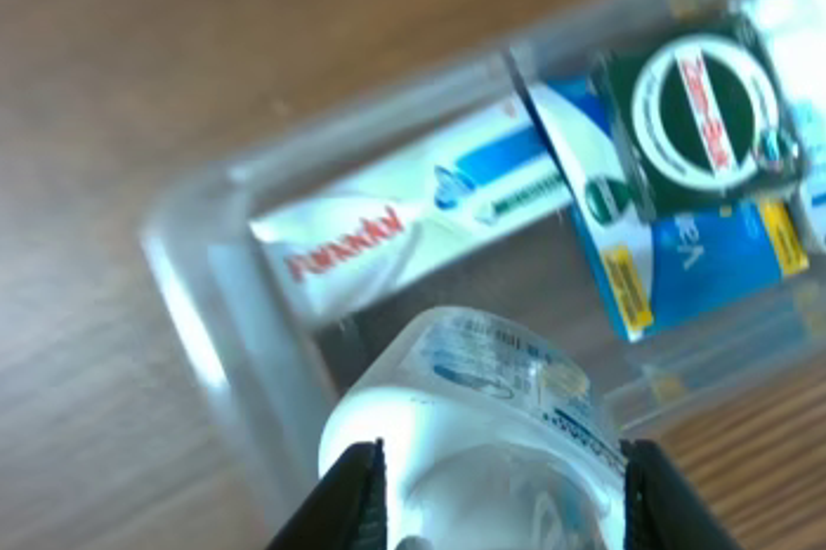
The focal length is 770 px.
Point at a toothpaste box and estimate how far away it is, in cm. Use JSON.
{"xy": [466, 185], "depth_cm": 30.6}
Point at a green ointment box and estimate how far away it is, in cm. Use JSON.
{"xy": [685, 86], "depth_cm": 28.7}
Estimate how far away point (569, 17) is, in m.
0.343
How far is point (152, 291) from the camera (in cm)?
32.7
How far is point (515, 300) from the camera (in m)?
0.336
